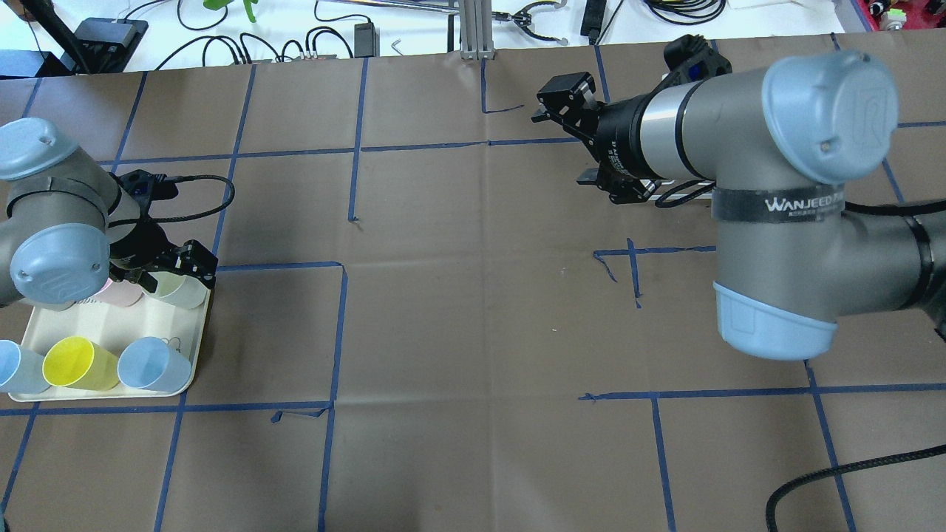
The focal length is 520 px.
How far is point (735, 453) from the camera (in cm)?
74.0
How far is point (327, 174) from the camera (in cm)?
98.1
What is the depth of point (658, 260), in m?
0.866
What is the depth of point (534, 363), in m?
0.806
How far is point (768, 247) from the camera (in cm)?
33.3
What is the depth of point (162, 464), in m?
0.772
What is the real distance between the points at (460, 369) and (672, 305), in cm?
35.6
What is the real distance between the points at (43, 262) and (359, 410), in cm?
44.6
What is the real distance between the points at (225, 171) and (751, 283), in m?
0.952
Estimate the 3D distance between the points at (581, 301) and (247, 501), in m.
0.583
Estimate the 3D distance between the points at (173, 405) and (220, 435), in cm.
9.4
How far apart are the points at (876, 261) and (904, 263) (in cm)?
1.8
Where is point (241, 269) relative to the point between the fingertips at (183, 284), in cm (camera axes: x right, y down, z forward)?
4.4, -2.2, 10.0
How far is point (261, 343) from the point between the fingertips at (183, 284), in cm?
14.8
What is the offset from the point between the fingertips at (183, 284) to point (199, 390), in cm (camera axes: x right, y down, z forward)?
1.9, 16.8, 1.0
